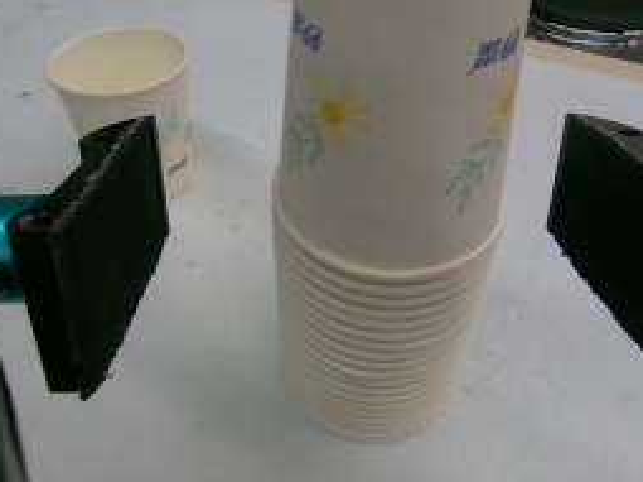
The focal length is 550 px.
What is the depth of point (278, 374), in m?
0.231
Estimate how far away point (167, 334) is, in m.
0.246
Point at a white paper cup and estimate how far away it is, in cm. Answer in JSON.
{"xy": [117, 71], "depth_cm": 30.9}
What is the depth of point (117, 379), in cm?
22.9
